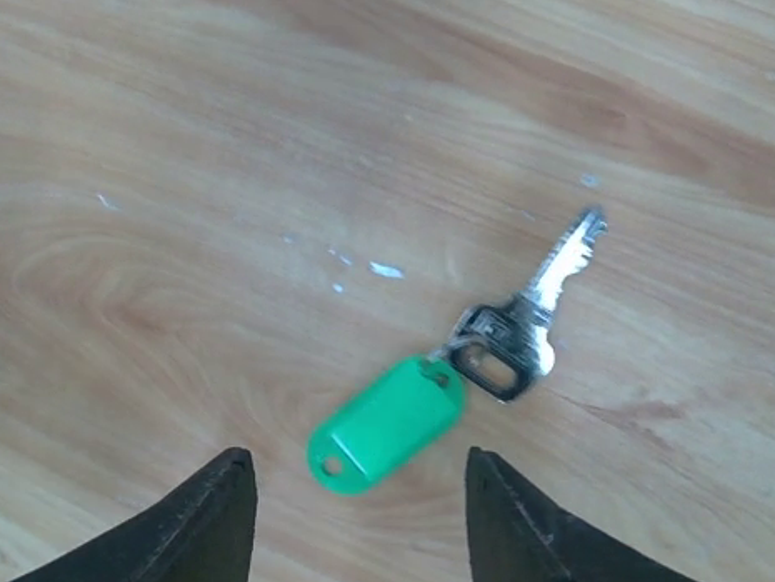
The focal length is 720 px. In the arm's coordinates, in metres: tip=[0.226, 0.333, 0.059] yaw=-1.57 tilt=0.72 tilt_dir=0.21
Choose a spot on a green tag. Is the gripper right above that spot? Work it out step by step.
Green tag: pixel (410, 404)
Spot straight below the gripper: (369, 420)
Offset right in the picture ≈ 0.011 m
Offset up in the picture ≈ 0.005 m
Picture right, in the arm's axes = (cos(yaw), sin(yaw)) = (cos(-1.57), sin(-1.57)) = (0.001, -1.000)
Picture up, in the arm's axes = (-sin(yaw), cos(yaw)) = (1.000, 0.001)
Move = offset right × picture right + offset up × picture up = 0.011 × (0.001, -1.000) + 0.005 × (1.000, 0.001) = (0.005, -0.011) m
New position = tip + move = (0.226, 0.333) + (0.005, -0.011) = (0.231, 0.322) m
Length of the move = √(0.005² + (-0.011)²) = 0.012 m
Lined up (within 0.02 m)? 0.012 < 0.02, so yes
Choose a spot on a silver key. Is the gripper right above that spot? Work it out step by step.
Silver key: pixel (499, 334)
Spot straight below the gripper: (369, 420)
Offset right in the picture ≈ 0.033 m
Offset up in the picture ≈ 0.023 m
Picture right, in the arm's axes = (cos(yaw), sin(yaw)) = (cos(-1.57), sin(-1.57)) = (0.001, -1.000)
Picture up, in the arm's axes = (-sin(yaw), cos(yaw)) = (1.000, 0.001)
Move = offset right × picture right + offset up × picture up = 0.033 × (0.001, -1.000) + 0.023 × (1.000, 0.001) = (0.023, -0.033) m
New position = tip + move = (0.226, 0.333) + (0.023, -0.033) = (0.249, 0.300) m
Length of the move = √(0.023² + (-0.033)²) = 0.040 m
Lined up (within 0.02 m)? 0.040 ≥ 0.02, so no
